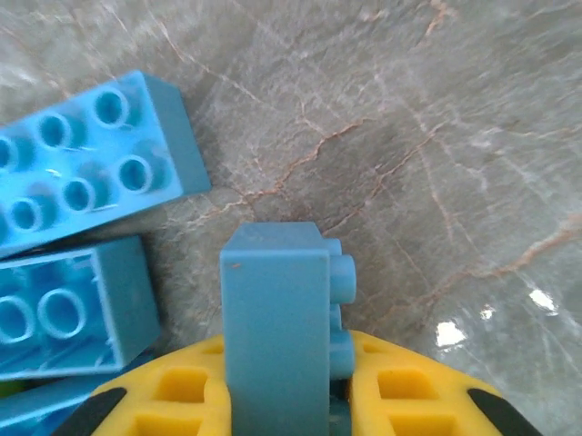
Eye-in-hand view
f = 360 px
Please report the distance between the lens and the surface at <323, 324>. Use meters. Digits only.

0.062

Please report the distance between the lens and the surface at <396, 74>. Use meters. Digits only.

0.092

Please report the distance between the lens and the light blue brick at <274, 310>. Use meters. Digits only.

0.062

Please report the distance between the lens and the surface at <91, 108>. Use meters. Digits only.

0.082

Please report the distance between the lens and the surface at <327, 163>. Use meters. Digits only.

0.098

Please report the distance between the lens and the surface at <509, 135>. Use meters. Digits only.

0.090

